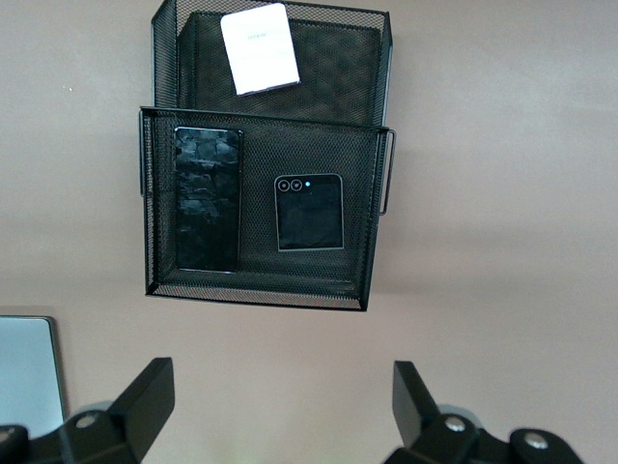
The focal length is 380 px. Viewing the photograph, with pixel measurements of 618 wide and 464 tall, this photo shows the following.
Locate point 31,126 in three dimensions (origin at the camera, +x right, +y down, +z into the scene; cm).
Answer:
(-38.6, -14.8, 51.0)

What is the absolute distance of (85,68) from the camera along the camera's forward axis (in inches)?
19.46

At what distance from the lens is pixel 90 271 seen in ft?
1.836

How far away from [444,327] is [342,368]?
0.175m

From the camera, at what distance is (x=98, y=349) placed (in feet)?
1.936

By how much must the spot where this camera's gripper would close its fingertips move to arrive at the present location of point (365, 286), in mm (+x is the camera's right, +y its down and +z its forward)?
(73, 2, 268)

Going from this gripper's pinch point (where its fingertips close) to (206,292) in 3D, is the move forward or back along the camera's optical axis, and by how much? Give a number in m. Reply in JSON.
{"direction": "forward", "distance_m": 0.263}

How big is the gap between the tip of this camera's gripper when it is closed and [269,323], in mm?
429

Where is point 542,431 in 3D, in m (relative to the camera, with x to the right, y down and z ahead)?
(0.062, 0.053, 0.099)

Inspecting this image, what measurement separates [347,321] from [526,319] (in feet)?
0.929

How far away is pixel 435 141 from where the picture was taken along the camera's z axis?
0.520 metres

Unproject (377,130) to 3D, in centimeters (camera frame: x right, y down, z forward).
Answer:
(6.7, -10.5, 38.1)

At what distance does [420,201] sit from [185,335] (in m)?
0.413

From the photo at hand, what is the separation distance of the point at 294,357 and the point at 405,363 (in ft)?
1.584

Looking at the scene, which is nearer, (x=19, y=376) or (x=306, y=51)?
(x=306, y=51)

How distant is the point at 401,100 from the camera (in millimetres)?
507

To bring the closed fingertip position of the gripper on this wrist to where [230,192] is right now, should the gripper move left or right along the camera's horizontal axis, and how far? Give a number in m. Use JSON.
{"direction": "left", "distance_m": 0.088}

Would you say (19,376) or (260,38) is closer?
(260,38)

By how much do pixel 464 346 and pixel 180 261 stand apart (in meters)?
0.452

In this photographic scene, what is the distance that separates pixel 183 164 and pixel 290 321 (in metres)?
0.285

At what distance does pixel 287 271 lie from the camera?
0.532 m

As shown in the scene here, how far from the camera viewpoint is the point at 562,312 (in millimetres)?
581

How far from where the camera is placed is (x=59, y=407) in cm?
60.7

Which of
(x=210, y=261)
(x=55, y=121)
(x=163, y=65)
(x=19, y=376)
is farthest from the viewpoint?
(x=19, y=376)

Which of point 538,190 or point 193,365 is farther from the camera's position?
point 193,365

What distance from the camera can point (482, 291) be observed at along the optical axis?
57.2 centimetres

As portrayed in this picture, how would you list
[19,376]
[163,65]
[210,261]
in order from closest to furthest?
1. [163,65]
2. [210,261]
3. [19,376]
